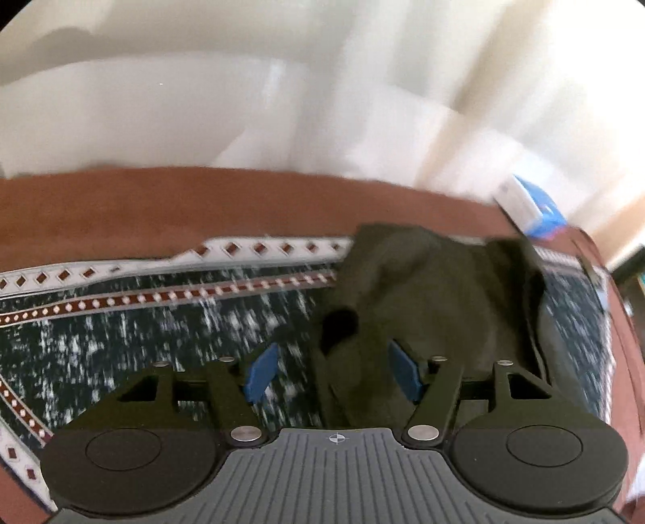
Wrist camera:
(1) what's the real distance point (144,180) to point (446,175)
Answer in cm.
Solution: 36.3 centimetres
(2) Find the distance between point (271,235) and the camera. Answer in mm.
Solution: 235 millimetres
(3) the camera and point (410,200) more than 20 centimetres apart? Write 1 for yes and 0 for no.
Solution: 1
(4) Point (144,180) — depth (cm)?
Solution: 21.8 centimetres
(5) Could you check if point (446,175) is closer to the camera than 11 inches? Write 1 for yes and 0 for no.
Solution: 0
